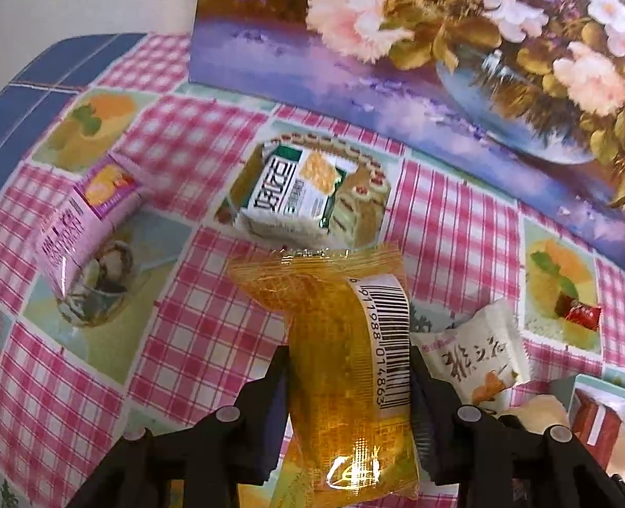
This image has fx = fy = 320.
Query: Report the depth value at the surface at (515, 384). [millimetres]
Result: 175 millimetres
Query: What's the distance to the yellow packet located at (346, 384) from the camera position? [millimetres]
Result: 92 millimetres
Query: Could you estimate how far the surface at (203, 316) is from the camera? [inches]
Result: 7.3 inches
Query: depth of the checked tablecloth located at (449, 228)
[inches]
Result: 9.3 inches
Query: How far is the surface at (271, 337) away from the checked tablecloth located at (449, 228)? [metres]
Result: 0.159 metres
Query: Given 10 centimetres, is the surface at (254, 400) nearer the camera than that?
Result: Yes
